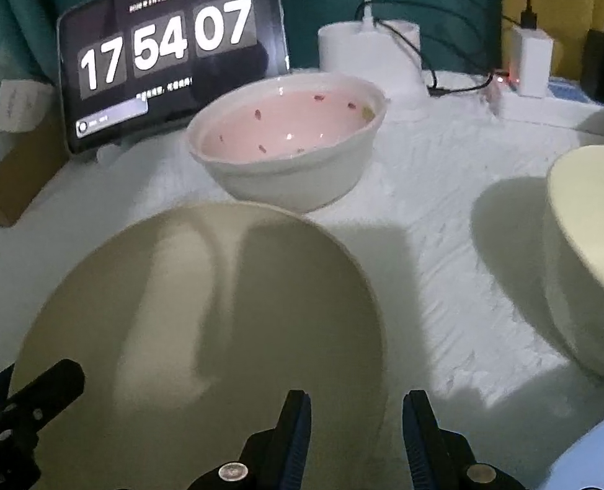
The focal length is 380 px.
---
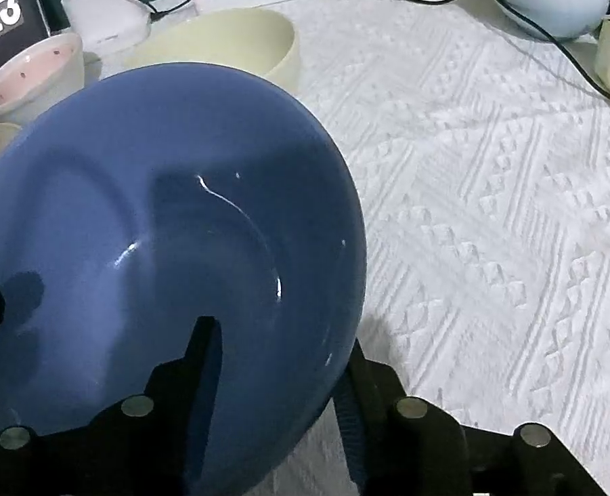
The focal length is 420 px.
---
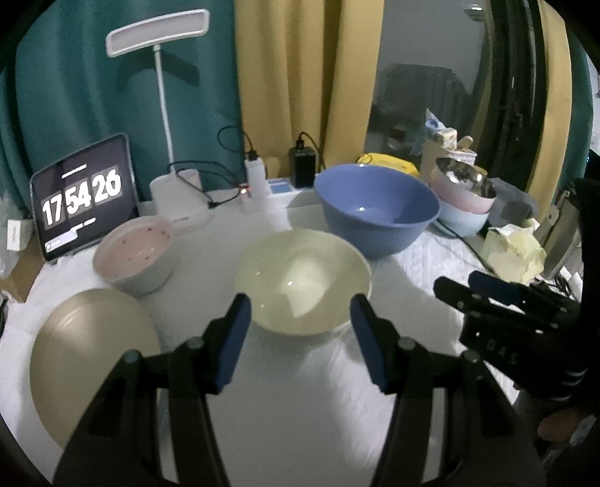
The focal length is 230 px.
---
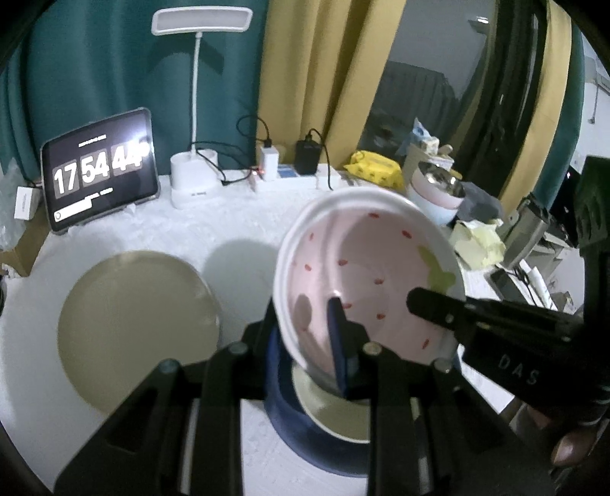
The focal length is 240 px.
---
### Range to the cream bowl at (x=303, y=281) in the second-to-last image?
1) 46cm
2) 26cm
2

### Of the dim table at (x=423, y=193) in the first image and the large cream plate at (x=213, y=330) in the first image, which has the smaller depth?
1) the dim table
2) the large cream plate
2

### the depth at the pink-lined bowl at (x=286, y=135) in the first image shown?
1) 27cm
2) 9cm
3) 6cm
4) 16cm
1

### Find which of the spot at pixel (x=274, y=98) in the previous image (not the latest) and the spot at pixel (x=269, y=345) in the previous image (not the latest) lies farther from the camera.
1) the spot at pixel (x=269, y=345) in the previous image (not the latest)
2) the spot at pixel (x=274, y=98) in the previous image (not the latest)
2

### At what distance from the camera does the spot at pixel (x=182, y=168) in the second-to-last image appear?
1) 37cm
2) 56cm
1

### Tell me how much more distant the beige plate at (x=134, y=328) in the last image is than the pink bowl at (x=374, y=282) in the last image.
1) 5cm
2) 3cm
2

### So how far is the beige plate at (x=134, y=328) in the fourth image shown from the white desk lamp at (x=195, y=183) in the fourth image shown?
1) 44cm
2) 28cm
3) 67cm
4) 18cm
2

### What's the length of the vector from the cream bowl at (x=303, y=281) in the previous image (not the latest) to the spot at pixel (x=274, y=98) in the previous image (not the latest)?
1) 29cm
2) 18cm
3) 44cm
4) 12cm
1

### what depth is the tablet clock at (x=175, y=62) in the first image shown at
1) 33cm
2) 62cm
1

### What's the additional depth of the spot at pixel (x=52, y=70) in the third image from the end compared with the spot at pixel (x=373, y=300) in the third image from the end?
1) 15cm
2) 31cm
1

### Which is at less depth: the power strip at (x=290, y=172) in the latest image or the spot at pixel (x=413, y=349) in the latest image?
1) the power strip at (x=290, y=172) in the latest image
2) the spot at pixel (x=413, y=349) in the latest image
2

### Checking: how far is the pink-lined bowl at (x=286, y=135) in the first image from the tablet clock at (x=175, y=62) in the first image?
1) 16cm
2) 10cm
1

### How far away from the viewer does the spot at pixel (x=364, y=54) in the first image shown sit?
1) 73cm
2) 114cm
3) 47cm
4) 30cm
4

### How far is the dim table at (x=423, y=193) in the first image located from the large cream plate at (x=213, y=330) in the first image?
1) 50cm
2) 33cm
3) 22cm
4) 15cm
4

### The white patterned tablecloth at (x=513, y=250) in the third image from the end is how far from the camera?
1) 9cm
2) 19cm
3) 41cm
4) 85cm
2

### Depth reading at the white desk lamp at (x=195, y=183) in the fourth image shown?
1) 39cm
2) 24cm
1

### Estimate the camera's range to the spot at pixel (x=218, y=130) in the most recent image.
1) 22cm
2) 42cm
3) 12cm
2

